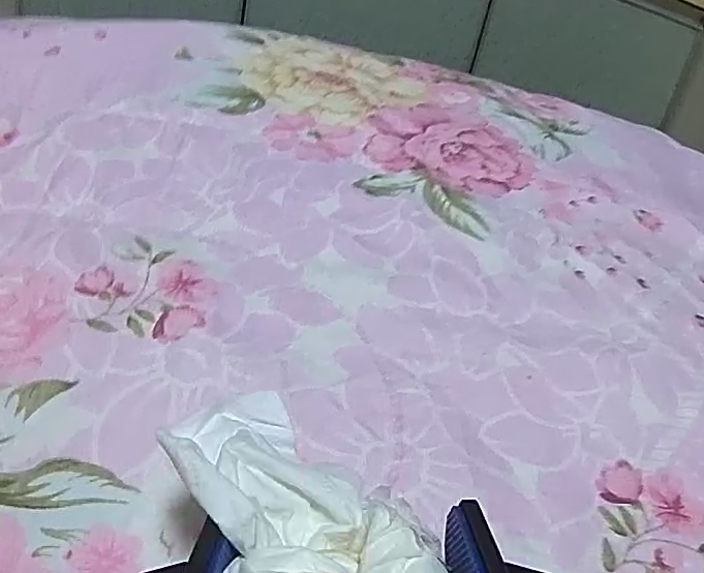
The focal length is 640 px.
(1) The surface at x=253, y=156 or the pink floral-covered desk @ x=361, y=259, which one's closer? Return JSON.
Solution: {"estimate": "pink floral-covered desk @ x=361, y=259"}
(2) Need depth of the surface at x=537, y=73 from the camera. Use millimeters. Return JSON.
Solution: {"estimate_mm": 971}
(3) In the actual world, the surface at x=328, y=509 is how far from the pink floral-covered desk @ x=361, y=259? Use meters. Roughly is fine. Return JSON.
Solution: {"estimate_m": 0.12}
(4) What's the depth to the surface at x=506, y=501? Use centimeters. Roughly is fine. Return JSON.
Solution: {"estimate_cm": 15}
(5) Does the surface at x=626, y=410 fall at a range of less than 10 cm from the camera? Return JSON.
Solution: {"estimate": false}
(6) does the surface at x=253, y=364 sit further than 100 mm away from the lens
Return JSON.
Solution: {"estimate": true}
